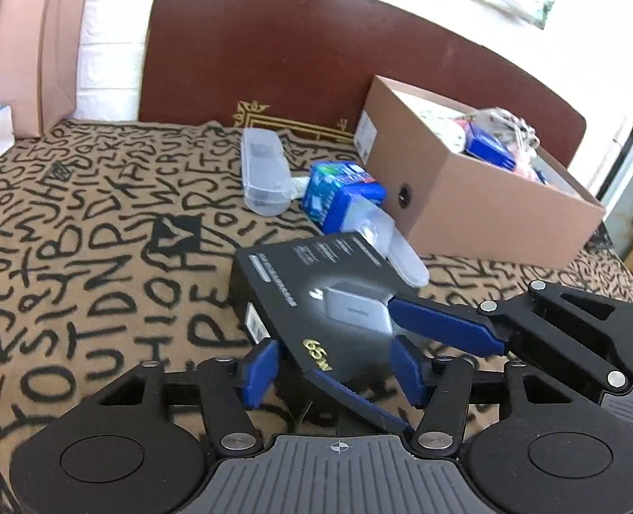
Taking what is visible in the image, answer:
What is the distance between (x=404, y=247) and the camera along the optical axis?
1.036 ft

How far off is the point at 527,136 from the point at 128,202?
0.48 metres

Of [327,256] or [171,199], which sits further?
[171,199]

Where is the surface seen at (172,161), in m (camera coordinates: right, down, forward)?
(-0.161, -0.106, 0.338)

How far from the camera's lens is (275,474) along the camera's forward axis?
2.00 inches

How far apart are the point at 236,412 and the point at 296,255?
0.12m

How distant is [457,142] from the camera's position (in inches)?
12.52

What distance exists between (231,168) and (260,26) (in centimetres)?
22.4

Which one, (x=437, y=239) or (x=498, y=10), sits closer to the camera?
(x=437, y=239)

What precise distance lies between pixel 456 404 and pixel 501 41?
0.64m

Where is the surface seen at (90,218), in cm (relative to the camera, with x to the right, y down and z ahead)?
(-19.9, -3.5, 24.4)

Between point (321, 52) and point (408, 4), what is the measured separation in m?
0.17

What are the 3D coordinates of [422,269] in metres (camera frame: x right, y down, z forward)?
(0.097, 0.011, 0.297)

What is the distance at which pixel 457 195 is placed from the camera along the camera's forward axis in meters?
0.29

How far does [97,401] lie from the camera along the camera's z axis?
0.07 meters

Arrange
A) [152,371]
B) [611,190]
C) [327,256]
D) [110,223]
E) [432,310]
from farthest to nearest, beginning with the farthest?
1. [611,190]
2. [110,223]
3. [327,256]
4. [432,310]
5. [152,371]

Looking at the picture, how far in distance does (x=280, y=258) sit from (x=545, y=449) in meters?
0.15

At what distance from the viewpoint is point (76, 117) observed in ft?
1.35

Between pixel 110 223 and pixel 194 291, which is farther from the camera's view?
pixel 110 223

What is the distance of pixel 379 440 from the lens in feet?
0.20

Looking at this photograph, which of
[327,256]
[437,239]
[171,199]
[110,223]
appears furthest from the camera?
[437,239]

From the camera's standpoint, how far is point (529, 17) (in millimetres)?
366

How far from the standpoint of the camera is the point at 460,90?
0.47 meters
